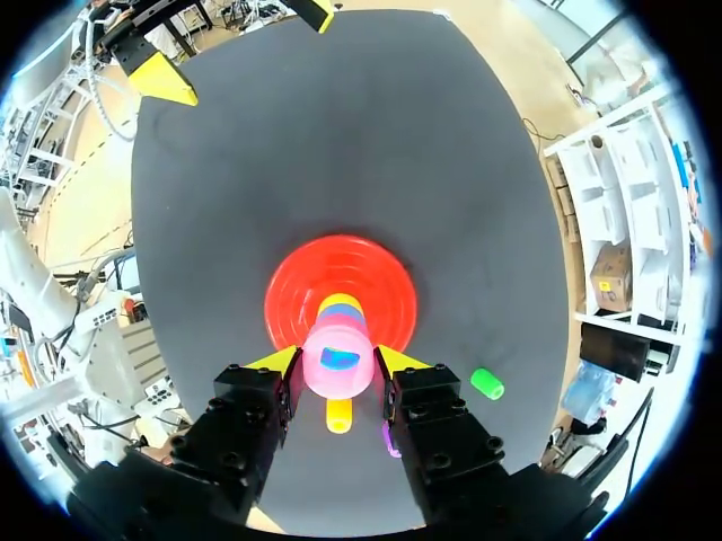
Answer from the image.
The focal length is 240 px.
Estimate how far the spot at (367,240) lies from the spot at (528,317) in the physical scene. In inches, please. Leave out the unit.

11.0

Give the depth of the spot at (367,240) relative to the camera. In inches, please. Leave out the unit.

10.0

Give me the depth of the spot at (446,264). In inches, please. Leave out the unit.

10.9

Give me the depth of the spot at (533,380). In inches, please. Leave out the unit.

11.2

